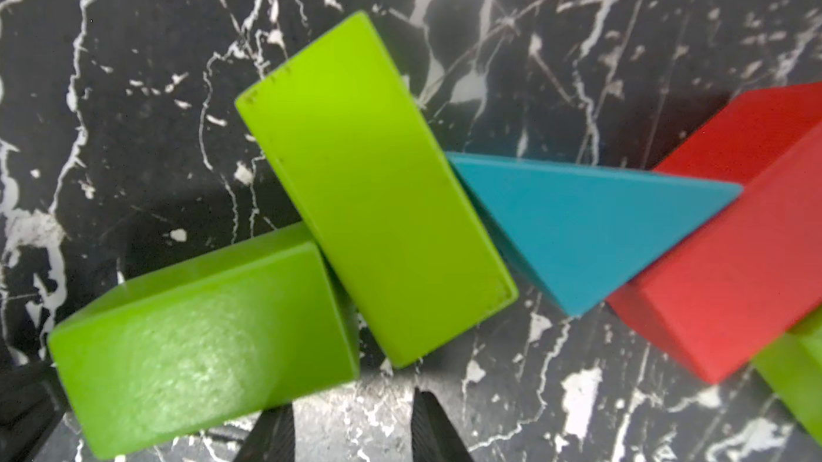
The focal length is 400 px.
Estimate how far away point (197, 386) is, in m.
0.08
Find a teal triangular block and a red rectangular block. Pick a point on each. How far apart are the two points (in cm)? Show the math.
Teal triangular block: at (581, 228), depth ≈ 7.8 cm
Red rectangular block: at (795, 228), depth ≈ 7.9 cm
Difference across the image ≈ 4.3 cm
Depth difference = 7.9 - 7.8 = 0.1 cm
Straight-line distance = sqrt(difference across the image^2 + depth difference^2) = sqrt(4.3^2 + 0.1^2) = 4.3 cm
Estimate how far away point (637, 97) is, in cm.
10.4
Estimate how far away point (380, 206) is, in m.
0.08
